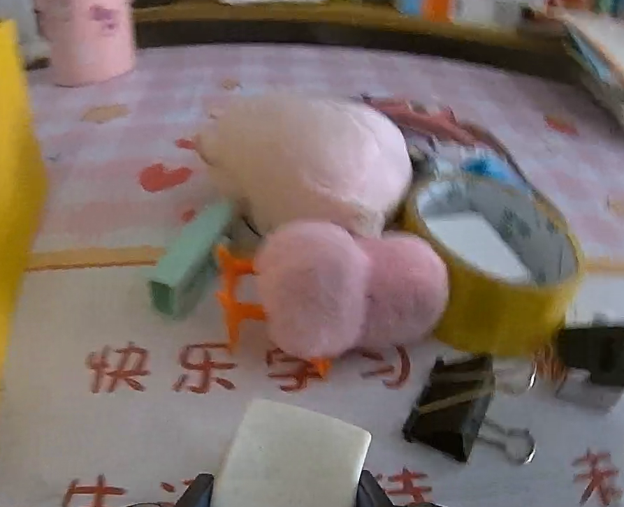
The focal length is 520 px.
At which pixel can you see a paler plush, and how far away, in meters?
(306, 156), 0.224 meters

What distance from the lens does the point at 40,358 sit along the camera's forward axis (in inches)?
8.11

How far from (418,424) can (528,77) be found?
0.51 meters

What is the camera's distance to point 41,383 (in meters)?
0.20

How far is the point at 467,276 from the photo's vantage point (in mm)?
208

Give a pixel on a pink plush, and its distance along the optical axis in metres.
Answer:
(342, 290), 0.184 metres

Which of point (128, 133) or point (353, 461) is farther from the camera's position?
point (128, 133)

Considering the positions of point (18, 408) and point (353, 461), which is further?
point (18, 408)

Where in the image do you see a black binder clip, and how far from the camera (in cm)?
(454,407), 18.5 cm

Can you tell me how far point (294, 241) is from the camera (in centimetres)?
18.8

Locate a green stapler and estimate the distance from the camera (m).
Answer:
[191,260], 0.226 m

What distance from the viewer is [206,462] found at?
176 mm

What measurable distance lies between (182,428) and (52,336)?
81 mm

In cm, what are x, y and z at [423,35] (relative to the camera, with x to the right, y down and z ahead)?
(13.1, -26.3, 57.2)

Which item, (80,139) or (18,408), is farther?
(80,139)

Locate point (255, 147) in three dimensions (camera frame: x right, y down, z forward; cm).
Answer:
(-2.6, -5.0, 24.1)

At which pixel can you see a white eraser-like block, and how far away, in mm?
(292, 475), 124 mm

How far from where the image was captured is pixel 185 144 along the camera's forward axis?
35.6 cm

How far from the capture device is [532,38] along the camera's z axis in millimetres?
566

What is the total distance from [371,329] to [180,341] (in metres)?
0.08

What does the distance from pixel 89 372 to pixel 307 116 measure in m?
0.15

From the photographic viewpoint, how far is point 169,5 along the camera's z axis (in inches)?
21.45
